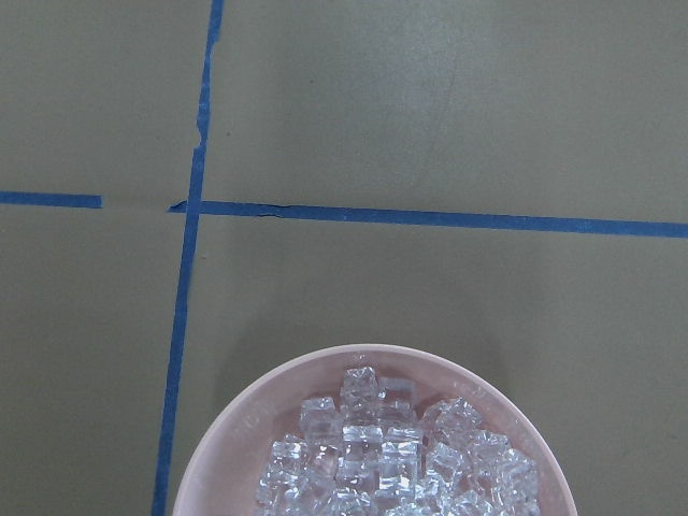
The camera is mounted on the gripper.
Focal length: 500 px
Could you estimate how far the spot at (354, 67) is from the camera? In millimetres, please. 380 millimetres, roughly.
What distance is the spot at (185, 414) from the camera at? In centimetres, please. 35.5 centimetres from the camera.
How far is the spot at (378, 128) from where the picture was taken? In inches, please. 14.7 inches.
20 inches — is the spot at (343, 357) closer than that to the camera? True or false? true
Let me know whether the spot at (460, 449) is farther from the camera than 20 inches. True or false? false
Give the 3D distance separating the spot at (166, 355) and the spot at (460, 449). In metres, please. roughly 0.214 metres
